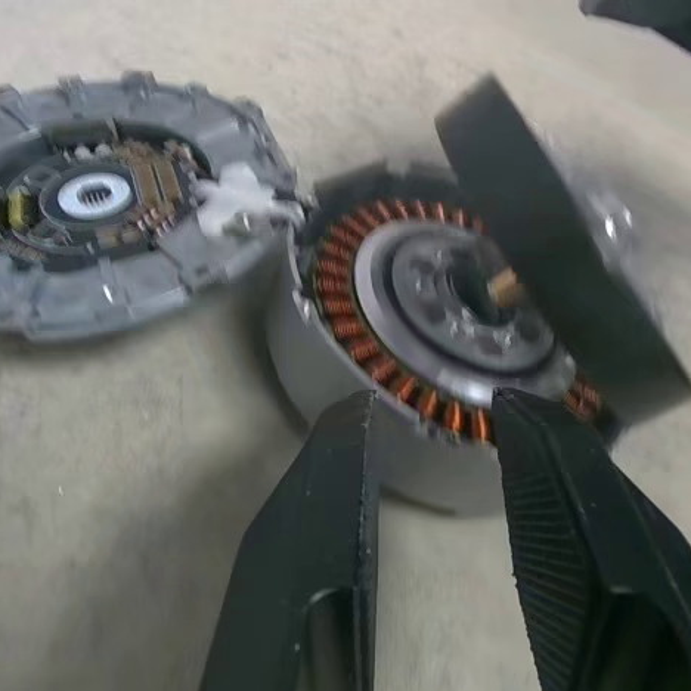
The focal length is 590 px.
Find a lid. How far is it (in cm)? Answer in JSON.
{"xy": [586, 298], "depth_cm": 10.2}
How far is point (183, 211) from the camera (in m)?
0.123
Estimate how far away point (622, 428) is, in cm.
12.6
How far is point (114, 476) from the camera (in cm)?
10.2
